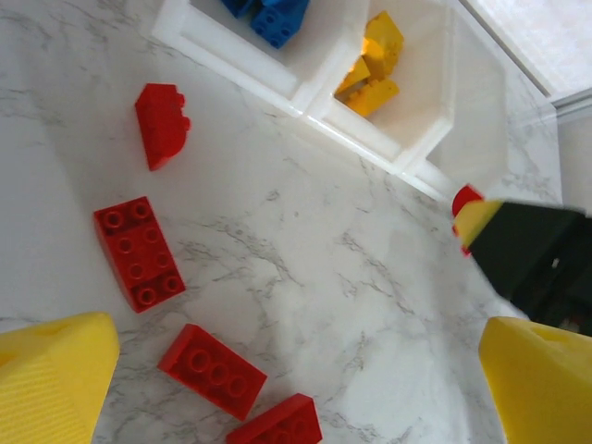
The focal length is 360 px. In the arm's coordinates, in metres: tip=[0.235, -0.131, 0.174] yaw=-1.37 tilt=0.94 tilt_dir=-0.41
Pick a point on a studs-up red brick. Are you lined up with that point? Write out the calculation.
Studs-up red brick: at (128, 230)
Spot straight below the gripper: (143, 311)
Gap right in the picture ≈ -0.014 m
Gap up in the picture ≈ 0.047 m
Picture right, in the arm's axes = (cos(yaw), sin(yaw)) = (cos(-1.37), sin(-1.37)) = (0.199, -0.980)
Picture up, in the arm's axes = (-sin(yaw), cos(yaw)) = (0.980, 0.199)
Move = gap right × picture right + gap up × picture up = -0.014 × (0.199, -0.980) + 0.047 × (0.980, 0.199) = (0.043, 0.023) m
Target = tip + move = (0.235, -0.131) + (0.043, 0.023) = (0.278, -0.108) m
Distance to move = √(0.043² + 0.023²) = 0.049 m
Lined up (within 0.02 m)? 0.049 ≥ 0.02, so no
